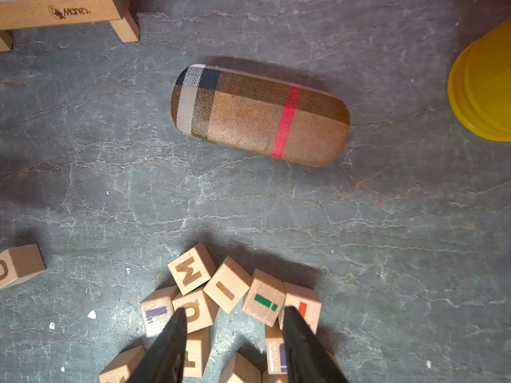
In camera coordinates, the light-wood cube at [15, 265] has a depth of 22.2 centimetres.
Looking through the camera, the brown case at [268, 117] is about 19.0 centimetres away.
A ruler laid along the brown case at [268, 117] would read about 15.8 centimetres.
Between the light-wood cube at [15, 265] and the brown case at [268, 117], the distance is 27.9 centimetres.
